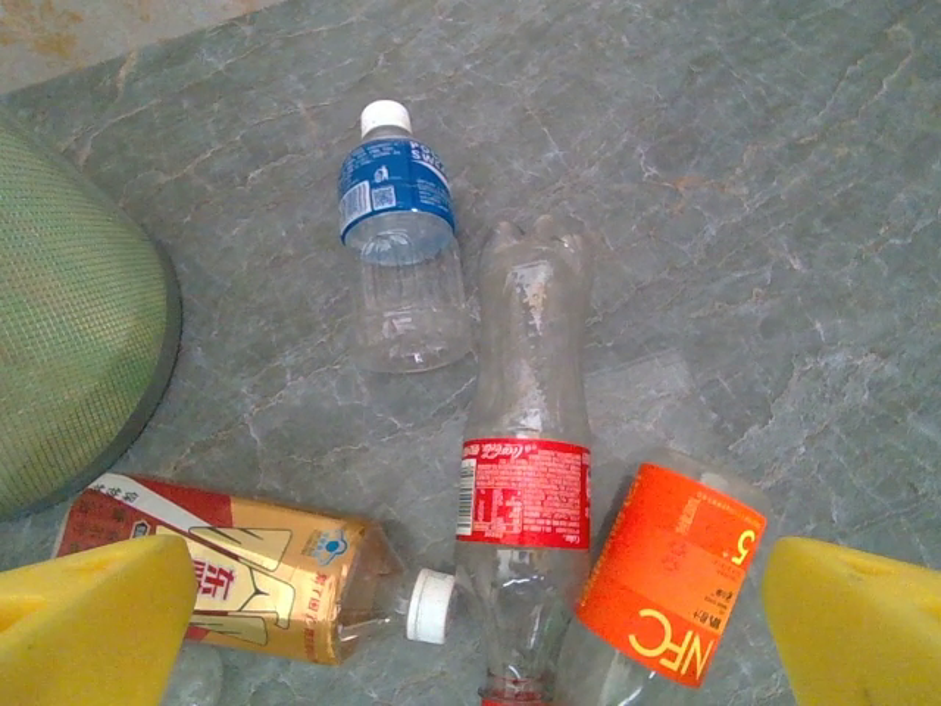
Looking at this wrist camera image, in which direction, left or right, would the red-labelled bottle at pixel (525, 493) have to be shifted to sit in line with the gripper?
left
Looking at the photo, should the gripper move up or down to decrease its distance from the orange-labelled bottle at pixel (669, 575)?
down
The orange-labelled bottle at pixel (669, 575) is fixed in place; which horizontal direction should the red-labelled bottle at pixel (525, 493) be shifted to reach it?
right
